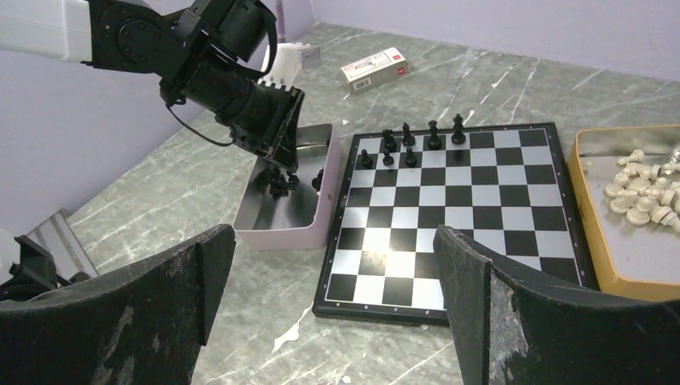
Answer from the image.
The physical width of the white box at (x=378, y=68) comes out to 5.7 cm.
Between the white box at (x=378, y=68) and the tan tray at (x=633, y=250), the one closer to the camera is the tan tray.
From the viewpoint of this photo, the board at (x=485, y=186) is 42.7 cm away.
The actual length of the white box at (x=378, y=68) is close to 11.3 cm.
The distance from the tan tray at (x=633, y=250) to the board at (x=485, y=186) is 15.9 cm.
